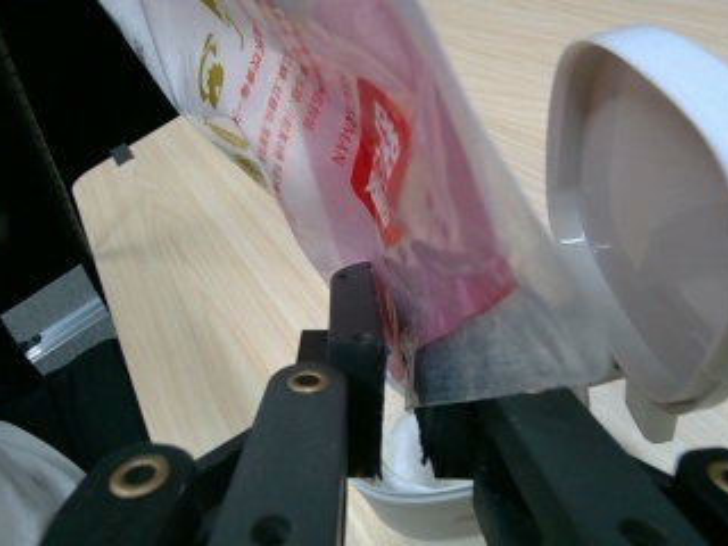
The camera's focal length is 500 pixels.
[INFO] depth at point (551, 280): 6.9 cm
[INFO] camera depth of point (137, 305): 37.1 cm
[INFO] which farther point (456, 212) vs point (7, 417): point (7, 417)
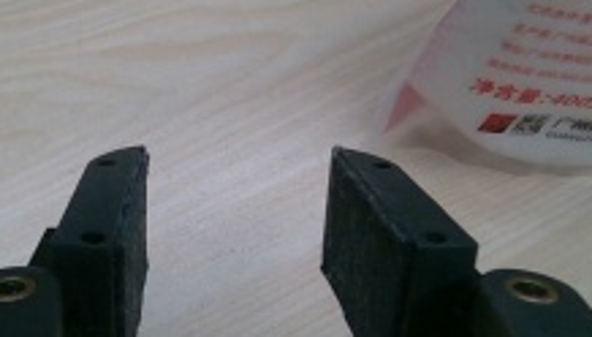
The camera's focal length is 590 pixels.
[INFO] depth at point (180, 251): 15.8 cm
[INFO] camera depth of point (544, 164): 19.8 cm
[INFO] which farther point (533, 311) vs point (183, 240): point (183, 240)
